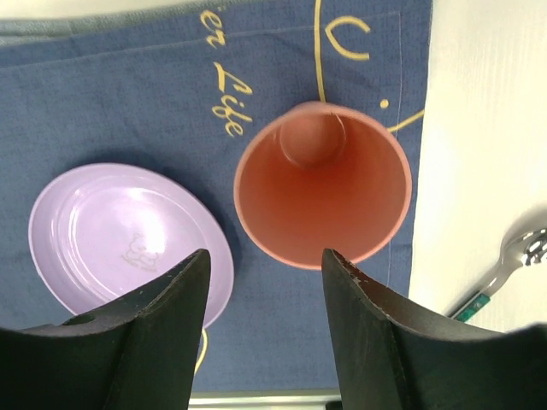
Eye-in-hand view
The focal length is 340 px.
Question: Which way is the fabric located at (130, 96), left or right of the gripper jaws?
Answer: Left

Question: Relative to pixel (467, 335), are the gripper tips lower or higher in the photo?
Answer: Higher

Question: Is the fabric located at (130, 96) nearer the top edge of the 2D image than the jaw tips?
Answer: Yes

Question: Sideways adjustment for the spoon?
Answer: Right 22.9 centimetres

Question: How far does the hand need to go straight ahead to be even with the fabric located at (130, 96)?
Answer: Approximately 16.7 centimetres

